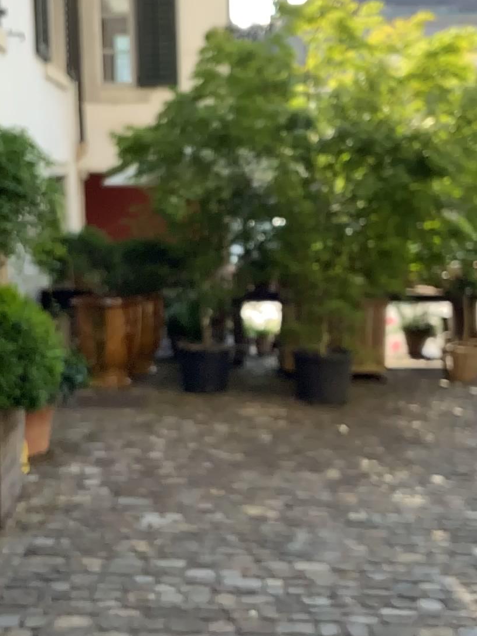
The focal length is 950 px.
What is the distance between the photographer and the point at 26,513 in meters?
4.55

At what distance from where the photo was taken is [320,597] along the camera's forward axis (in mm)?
3641

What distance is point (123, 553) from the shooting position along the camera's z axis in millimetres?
4035

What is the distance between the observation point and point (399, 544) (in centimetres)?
425

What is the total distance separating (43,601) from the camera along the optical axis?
3496 millimetres

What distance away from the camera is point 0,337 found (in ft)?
14.1
